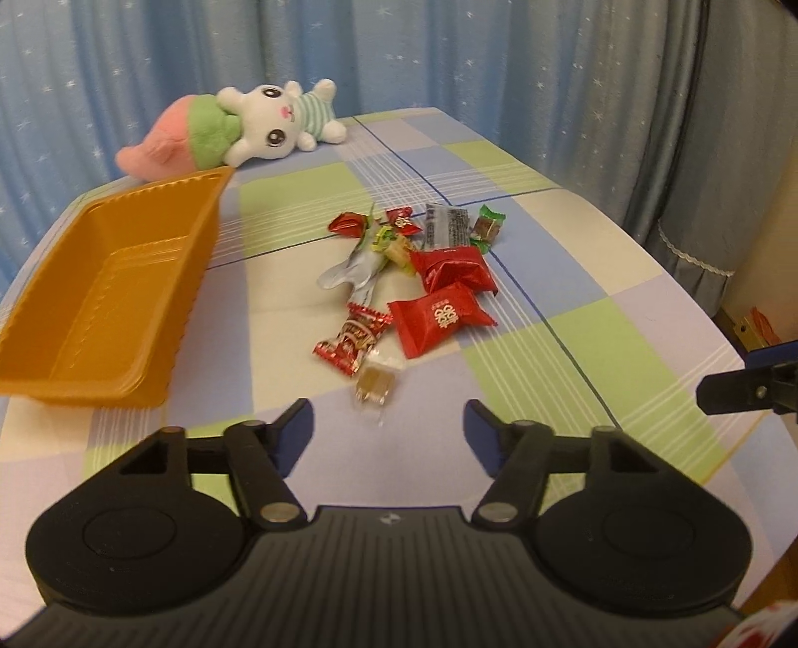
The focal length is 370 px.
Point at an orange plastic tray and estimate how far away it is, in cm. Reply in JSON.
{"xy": [93, 331], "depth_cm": 27.6}
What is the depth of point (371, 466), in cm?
19.8
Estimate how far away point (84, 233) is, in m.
0.31
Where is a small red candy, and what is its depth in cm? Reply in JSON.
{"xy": [425, 320], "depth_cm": 24.9}
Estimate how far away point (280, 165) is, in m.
0.49
